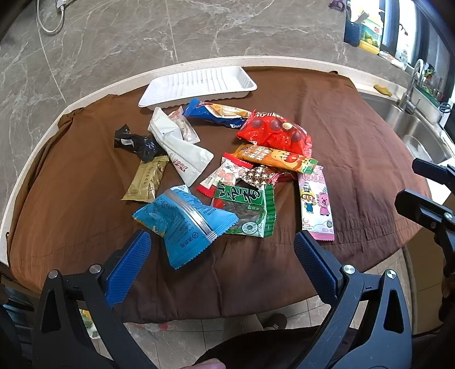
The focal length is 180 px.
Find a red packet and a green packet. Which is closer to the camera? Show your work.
Red packet: at (275, 131), depth ≈ 24.2 cm
Green packet: at (250, 210), depth ≈ 18.8 cm
Comparison: 18.8 < 24.2
Closer: green packet
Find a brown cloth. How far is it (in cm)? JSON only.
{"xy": [355, 158], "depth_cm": 24.3}
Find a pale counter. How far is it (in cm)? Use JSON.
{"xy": [85, 99], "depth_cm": 43.4}
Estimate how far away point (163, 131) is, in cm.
26.2
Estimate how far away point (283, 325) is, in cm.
59.5
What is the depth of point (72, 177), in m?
0.26
